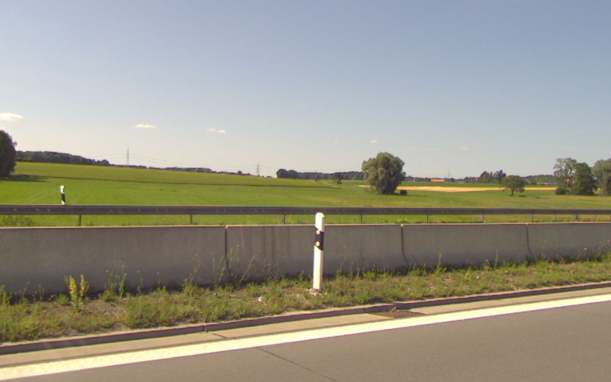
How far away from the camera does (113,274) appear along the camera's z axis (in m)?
7.25

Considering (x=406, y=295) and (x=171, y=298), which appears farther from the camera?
(x=406, y=295)

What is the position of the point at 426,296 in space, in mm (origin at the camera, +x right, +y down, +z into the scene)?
(1710, 1461, 8952)

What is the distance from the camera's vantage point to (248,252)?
28.5 ft

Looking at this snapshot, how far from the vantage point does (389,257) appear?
1038 cm

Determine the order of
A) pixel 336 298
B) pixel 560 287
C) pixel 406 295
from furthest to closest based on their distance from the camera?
pixel 560 287 → pixel 406 295 → pixel 336 298

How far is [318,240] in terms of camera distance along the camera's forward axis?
8454 mm

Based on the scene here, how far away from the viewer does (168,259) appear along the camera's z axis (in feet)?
25.9

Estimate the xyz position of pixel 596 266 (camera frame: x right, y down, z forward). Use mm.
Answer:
(5488, 1398, 12332)

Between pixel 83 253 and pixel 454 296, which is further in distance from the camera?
pixel 454 296

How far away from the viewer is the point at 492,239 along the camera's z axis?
12241 millimetres

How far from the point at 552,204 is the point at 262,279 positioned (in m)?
29.6

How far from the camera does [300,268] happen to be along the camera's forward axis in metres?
9.12

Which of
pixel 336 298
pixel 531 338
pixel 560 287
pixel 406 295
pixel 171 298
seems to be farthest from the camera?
pixel 560 287

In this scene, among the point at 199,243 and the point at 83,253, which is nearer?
the point at 83,253

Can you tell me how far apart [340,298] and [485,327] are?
184 cm

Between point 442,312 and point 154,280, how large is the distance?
3.63 meters

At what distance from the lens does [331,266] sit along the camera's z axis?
351 inches

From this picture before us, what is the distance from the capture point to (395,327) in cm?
681

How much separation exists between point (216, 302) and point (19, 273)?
2348 millimetres

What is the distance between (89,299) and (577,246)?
10.9 metres

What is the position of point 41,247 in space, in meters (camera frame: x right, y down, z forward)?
(-3.17, 0.65, 6.89)

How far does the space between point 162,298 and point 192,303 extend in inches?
14.7
